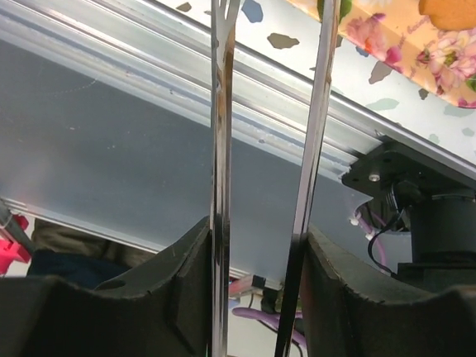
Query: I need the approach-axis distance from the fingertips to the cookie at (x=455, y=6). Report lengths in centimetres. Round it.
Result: 8 cm
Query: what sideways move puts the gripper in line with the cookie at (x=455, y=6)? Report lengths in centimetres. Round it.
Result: 9 cm right
